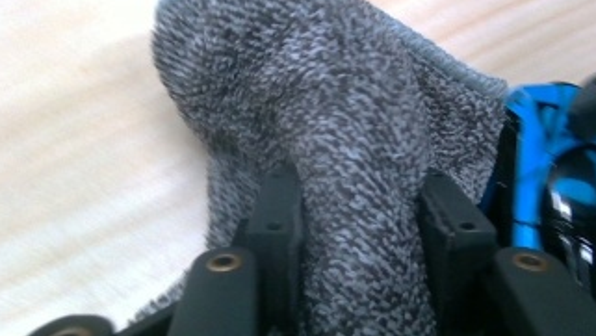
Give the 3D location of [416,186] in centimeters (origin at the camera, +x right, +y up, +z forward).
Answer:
(2.5, -0.4, 8.3)

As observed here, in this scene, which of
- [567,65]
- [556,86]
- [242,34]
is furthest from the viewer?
[567,65]

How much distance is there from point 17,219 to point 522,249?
13.7 centimetres

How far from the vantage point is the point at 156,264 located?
12.2cm

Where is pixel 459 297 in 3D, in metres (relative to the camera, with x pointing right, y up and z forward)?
(0.029, -0.023, 0.070)

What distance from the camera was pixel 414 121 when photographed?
0.088m

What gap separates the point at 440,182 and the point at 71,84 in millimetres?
130

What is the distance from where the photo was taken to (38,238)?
0.404 feet

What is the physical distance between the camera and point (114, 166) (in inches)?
5.29

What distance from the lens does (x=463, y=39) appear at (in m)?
0.170

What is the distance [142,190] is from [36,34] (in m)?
0.077

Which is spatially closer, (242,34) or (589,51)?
(242,34)

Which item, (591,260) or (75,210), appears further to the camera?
(75,210)

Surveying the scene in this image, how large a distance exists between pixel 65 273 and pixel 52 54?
0.081 m

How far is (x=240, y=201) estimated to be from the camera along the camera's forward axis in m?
0.100

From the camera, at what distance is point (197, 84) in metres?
0.094

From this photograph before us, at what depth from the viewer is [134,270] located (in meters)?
0.121
